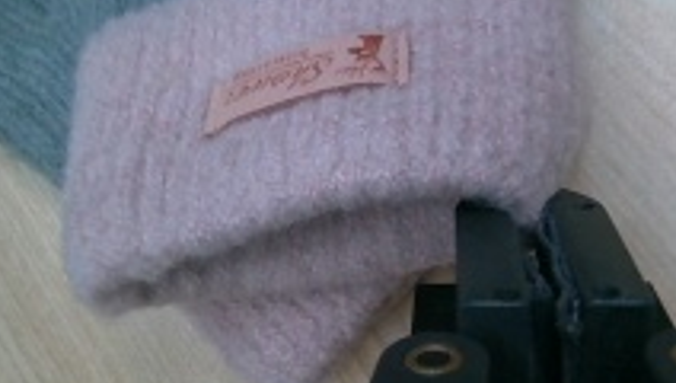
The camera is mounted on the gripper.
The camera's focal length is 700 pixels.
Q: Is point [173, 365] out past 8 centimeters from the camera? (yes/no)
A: yes
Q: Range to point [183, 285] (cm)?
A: approximately 12.4 centimeters
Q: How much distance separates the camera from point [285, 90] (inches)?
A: approximately 4.6 inches
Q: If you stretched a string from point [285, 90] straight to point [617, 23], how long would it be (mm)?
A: approximately 69 millimeters
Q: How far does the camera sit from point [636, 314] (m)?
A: approximately 0.068 meters
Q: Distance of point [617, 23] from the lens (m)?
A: approximately 0.134 meters
